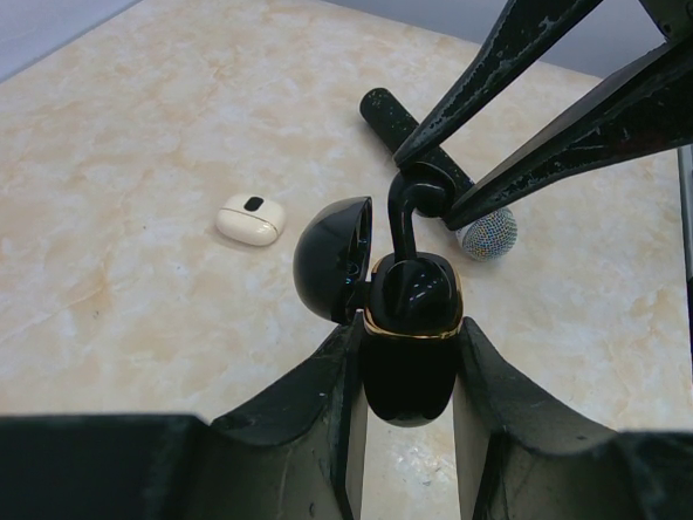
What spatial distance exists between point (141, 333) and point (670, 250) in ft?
1.52

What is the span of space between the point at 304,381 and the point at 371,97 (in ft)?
1.54

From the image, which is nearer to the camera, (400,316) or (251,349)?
(400,316)

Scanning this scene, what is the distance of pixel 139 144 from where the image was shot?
20.12 inches

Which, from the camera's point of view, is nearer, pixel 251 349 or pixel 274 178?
pixel 251 349

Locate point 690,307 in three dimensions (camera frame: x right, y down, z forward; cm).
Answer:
(30.4, 4.2, 41.2)

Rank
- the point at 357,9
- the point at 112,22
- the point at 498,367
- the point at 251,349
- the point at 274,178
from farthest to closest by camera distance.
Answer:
1. the point at 357,9
2. the point at 112,22
3. the point at 274,178
4. the point at 251,349
5. the point at 498,367

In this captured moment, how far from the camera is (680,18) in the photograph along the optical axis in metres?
0.11

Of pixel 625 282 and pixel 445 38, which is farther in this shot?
pixel 445 38

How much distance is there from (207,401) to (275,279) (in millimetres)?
108

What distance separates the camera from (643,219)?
1.555 ft

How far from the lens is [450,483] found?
1.028ft

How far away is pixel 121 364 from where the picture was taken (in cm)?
36.2

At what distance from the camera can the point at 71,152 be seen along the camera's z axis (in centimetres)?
49.8

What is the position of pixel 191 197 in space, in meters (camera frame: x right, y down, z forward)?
(-0.135, -0.055, 0.467)

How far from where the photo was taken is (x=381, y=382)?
0.11 metres

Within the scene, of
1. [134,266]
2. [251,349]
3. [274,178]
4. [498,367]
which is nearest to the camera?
[498,367]

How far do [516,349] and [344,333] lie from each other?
29.0 centimetres

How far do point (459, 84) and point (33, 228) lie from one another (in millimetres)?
426

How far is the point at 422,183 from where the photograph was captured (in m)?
0.13

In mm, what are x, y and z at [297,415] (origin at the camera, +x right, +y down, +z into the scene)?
(-7, 23, 78)

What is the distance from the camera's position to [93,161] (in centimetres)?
49.3

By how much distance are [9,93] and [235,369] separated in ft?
1.33
